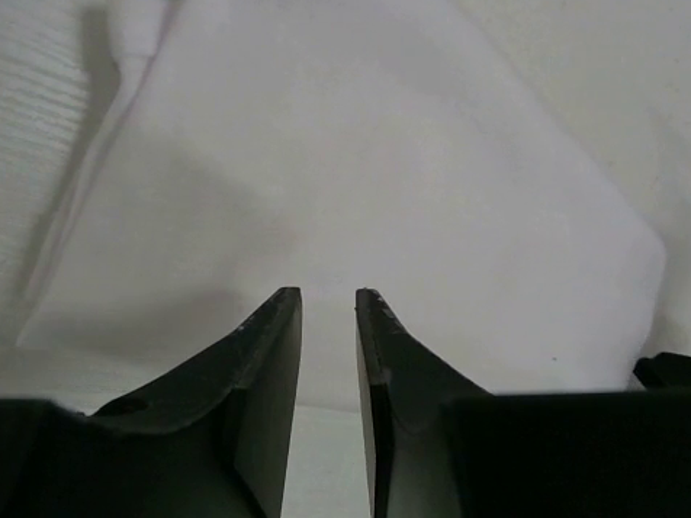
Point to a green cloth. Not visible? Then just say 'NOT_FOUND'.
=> NOT_FOUND
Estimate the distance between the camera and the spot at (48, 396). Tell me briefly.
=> Roughly 146 mm from the viewpoint.
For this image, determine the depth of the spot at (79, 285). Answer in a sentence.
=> That's 149 mm.
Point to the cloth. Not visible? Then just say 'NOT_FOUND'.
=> (369, 144)
